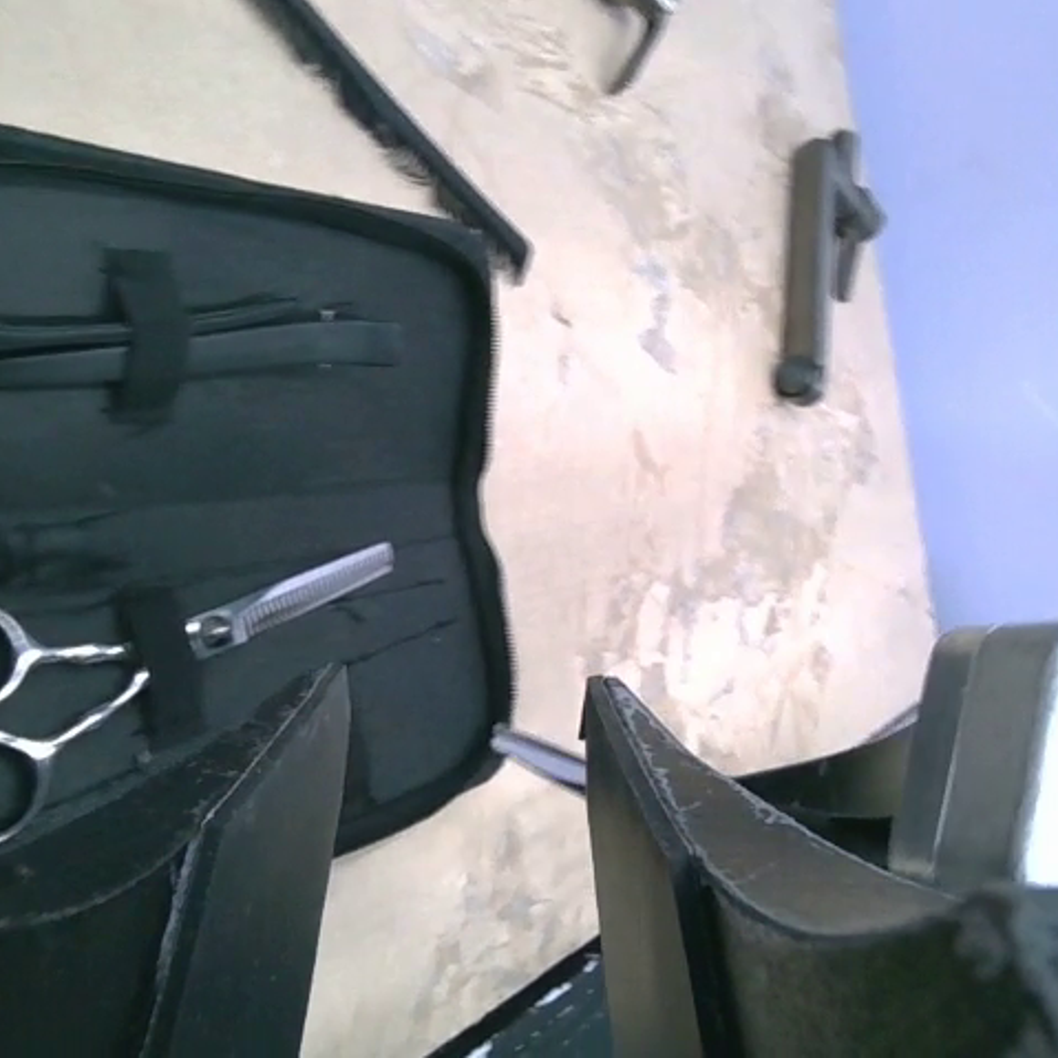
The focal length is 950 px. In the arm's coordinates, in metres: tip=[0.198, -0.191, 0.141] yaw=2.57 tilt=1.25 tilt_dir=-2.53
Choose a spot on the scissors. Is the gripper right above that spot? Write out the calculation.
Scissors: at (221, 628)
Where the gripper would land: (88, 713)
Error right in the image ~ 0.033 m
Error up in the image ~ 0.024 m
Image right, in the arm's axes = (cos(yaw), sin(yaw)) = (cos(2.57), sin(2.57)) = (-0.841, 0.541)
Image up, in the arm's axes = (-sin(yaw), cos(yaw)) = (-0.541, -0.841)
Move = error right * image right + error up * image up = 0.033 * (-0.841, 0.541) + 0.024 * (-0.541, -0.841) = (-0.041, -0.002) m
New position = tip + move = (0.198, -0.191) + (-0.041, -0.002) = (0.157, -0.193) m
Distance to move = sqrt((-0.041)**2 + (-0.002)**2) = 0.041 m
Lined up (within 0.02 m)? 0.041 >= 0.02, so no
